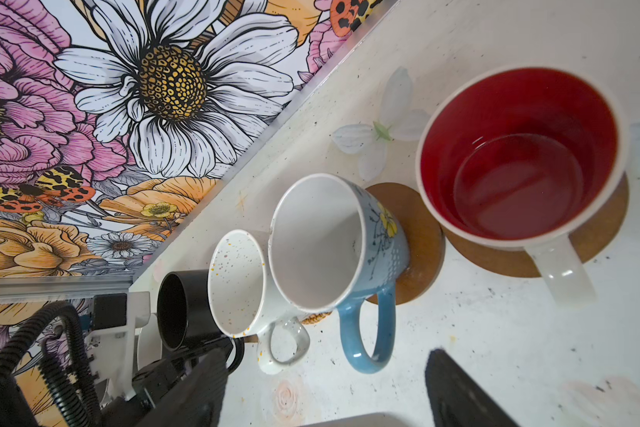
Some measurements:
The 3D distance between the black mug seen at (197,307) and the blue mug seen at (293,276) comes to 155 mm.
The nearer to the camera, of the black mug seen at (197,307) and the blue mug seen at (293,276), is the blue mug.
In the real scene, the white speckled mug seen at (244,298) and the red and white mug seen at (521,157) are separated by 273 mm, point to point.
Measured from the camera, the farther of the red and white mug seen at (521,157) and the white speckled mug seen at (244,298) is the white speckled mug.
